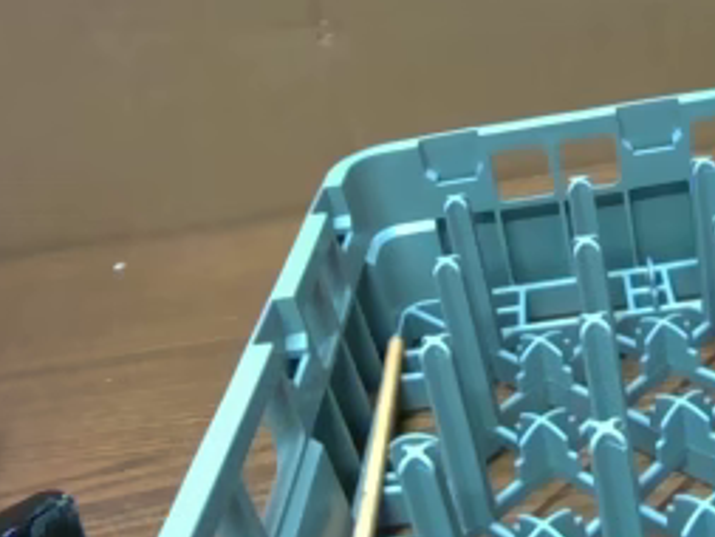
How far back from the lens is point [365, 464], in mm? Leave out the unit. 364
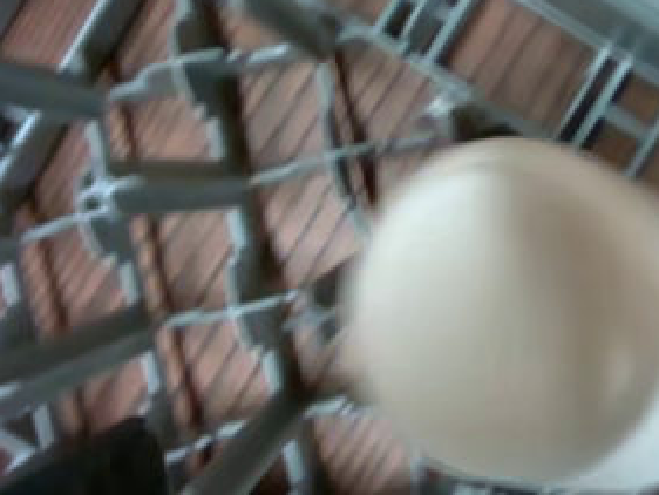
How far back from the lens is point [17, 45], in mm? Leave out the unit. 257
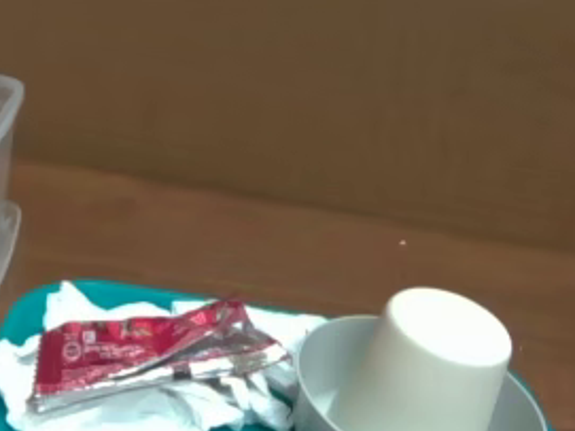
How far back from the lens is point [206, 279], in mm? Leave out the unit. 479
